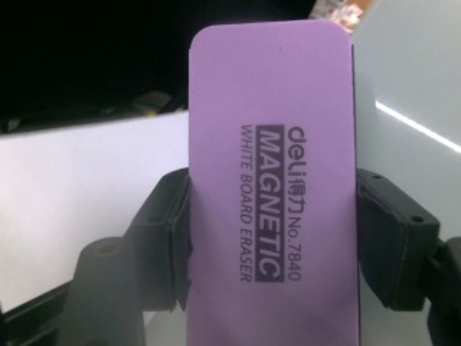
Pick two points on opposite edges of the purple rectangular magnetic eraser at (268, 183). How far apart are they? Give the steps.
Real size ≈ 4.6 cm
Edges: (192, 183), (355, 183)
Size in the image = 355 − 192 = 163 px
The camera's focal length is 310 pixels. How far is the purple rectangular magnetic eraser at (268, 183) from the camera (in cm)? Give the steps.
Depth = focal length × real size / size in the image = 310 × 4.6 / 163 = 8.7 cm
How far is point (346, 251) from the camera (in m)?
0.086
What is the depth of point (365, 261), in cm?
8.4
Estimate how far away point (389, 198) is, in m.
0.078
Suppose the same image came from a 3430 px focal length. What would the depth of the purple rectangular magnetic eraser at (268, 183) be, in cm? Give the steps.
Depth = focal length × real size / size in the image = 3430 × 4.6 / 163 = 96.8 cm
